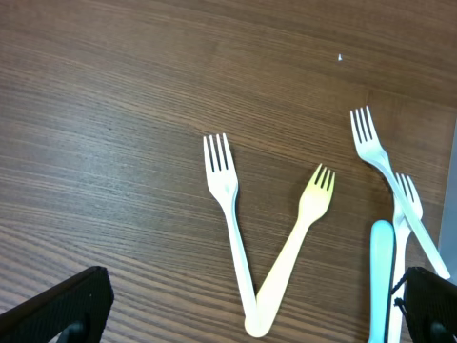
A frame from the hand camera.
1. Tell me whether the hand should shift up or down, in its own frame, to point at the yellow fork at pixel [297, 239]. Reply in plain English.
In the gripper frame, the vertical direction toward the yellow fork at pixel [297, 239] is down.
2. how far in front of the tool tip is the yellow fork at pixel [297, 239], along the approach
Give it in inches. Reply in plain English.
The remaining forward travel before the fingers are even with the yellow fork at pixel [297, 239] is 5.8 in.
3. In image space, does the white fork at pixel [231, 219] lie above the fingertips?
Yes.
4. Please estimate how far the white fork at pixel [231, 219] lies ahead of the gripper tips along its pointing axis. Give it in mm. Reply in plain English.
Ignoring sideways offset, the white fork at pixel [231, 219] is ahead of the fingertips along the gripper's axis by 149 mm.
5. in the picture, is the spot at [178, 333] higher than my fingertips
No.
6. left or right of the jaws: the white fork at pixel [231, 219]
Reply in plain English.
To bring the tool in line with the white fork at pixel [231, 219], nudge it left.
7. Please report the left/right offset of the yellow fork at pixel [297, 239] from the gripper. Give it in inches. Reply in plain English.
The off-center distance of the yellow fork at pixel [297, 239] from the gripper centerline is 1.3 in to the right.
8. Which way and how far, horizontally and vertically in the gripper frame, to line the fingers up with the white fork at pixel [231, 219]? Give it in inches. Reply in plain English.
The sideways and vertical offset from the gripper's axis to the white fork at pixel [231, 219] is 0.9 in to the left and 3.2 in down.
